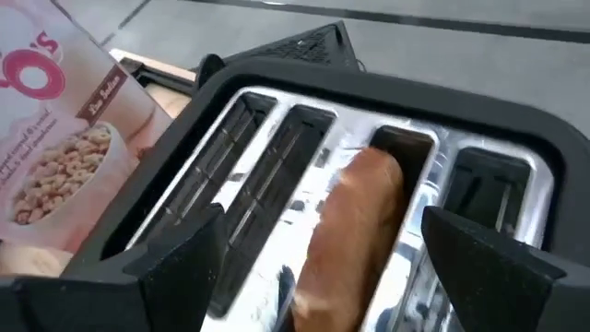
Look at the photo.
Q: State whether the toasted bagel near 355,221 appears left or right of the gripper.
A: Right.
